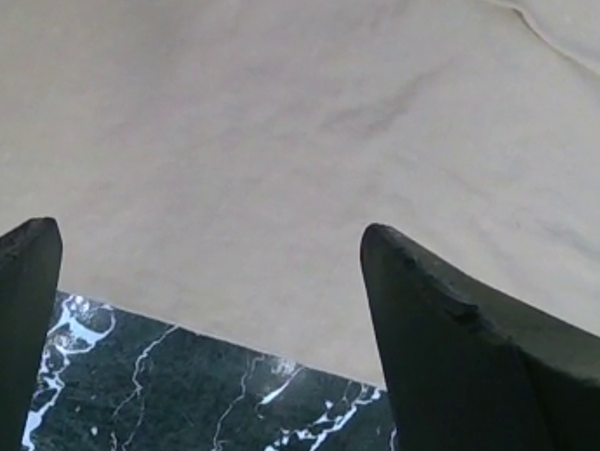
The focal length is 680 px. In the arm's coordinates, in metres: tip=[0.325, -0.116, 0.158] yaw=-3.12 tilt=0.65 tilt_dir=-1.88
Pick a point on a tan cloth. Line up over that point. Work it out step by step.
Tan cloth: at (190, 46)
Going straight down, the gripper lands at: (130, 115)
Error right in the image ~ 0.026 m
Error up in the image ~ 0.028 m
Image right, in the arm's axes = (cos(yaw), sin(yaw)) = (cos(-3.12), sin(-3.12)) = (-1.000, -0.022)
Image up, in the arm's axes = (-sin(yaw), cos(yaw)) = (0.022, -1.000)
Move = error right * image right + error up * image up = 0.026 * (-1.000, -0.022) + 0.028 * (0.022, -1.000) = (-0.025, -0.029) m
New position = tip + move = (0.325, -0.116) + (-0.025, -0.029) = (0.300, -0.145) m
Distance to move = sqrt((-0.025)**2 + (-0.029)**2) = 0.038 m
Lined up before the move (within 0.02 m)? 0.038 >= 0.02, so no
